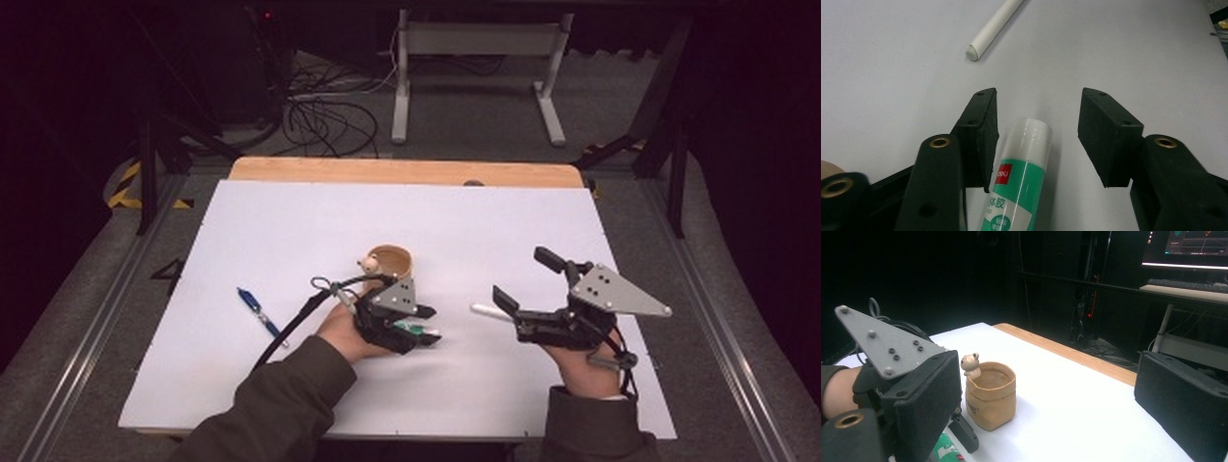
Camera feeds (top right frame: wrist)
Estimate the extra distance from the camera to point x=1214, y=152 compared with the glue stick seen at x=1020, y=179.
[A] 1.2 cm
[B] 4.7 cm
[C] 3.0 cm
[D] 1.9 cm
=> C
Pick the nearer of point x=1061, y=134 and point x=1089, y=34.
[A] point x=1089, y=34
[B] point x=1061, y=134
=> B
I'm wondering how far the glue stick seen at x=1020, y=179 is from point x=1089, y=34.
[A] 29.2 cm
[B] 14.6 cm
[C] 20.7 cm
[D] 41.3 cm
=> B
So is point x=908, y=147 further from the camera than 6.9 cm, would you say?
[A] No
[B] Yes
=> B
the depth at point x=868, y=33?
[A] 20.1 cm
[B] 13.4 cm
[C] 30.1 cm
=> A
